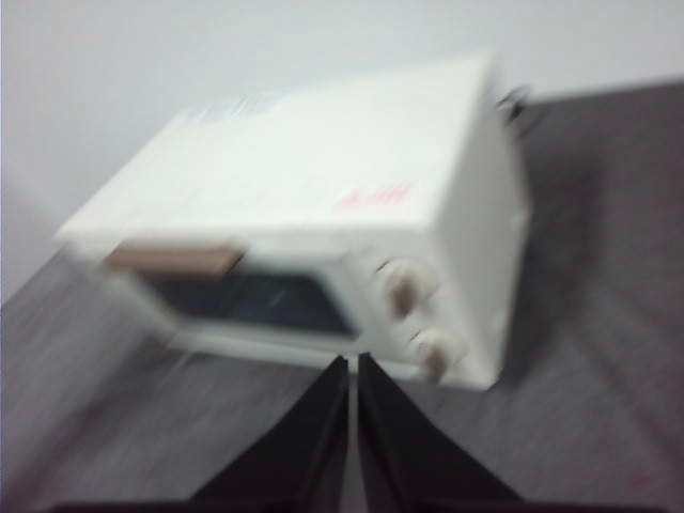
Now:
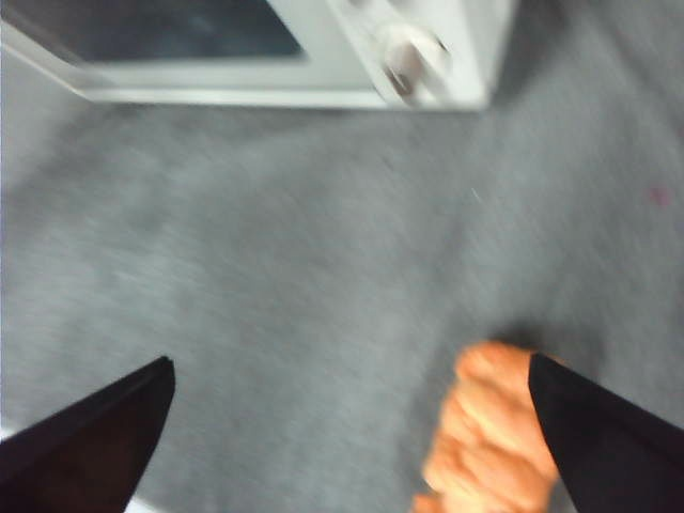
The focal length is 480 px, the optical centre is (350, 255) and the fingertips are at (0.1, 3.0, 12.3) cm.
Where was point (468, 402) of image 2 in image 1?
out of view
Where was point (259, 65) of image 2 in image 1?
[315, 334]
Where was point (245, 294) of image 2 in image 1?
out of view
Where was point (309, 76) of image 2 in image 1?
[354, 347]
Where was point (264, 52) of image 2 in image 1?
[320, 327]
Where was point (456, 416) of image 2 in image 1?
out of view
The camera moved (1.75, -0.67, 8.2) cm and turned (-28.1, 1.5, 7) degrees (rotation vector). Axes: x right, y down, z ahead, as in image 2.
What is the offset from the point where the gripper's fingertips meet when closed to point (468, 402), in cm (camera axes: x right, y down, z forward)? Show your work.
Match in image 1: out of view, so can't triangulate
Depth ≈ 22.7 cm
Right of the camera = (x - centre x) * depth / focal length = (468 - 350) * 22.7 / 480 = 5.6 cm
Down from the camera = (y - centre y) * depth / focal length = (402 - 255) * 22.7 / 480 = 7.0 cm
From the fingertips = (right, down, depth) - fingertips = (5.6, 7.0, 22.7) - (0.1, 3.0, 12.3) = (5.5, 4.0, 10.4) cm
Would the fingertips close on that exact spot? no
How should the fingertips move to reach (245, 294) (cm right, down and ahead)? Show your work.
Match in image 1: out of view, so can't triangulate
Depth ≈ 33.6 cm
Right of the camera = (x - centre x) * depth / focal length = (245 - 350) * 33.6 / 480 = -7.3 cm
Down from the camera = (y - centre y) * depth / focal length = (294 - 255) * 33.6 / 480 = 2.7 cm
From the fingertips = (right, down, depth) - fingertips = (-7.3, 2.7, 33.6) - (0.1, 3.0, 12.3) = (-7.4, -0.3, 21.3) cm
Would the fingertips close on that exact spot? no
